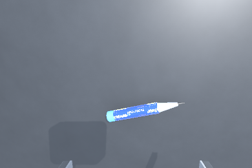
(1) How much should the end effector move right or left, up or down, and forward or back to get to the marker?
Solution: 0.3 inches to the right, then 0.4 inches up, then 4.3 inches forward.
